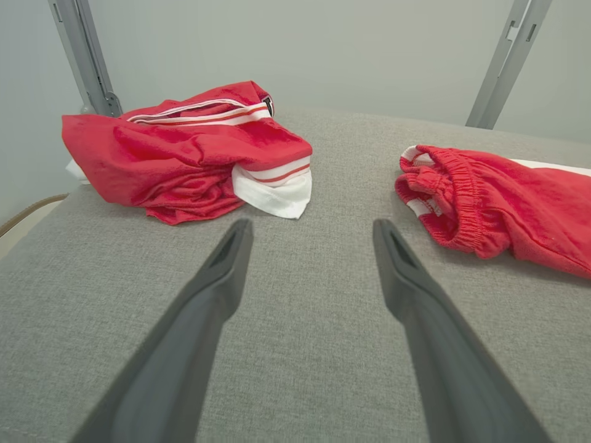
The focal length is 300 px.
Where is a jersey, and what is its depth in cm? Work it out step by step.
Location: (186, 154)
Edges: (72, 159), (312, 148)
Apparent span = √((312 − 72)² + (159 − 148)²) = 240 px
Real span ≈ 20.3 cm
Depth = focal length × real span / apparent span = 300 × 20.3 / 240 = 25.4 cm
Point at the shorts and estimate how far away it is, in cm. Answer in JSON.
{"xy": [526, 216], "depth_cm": 23.0}
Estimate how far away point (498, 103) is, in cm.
73.7
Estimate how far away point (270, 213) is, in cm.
27.2
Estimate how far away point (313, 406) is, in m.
0.174
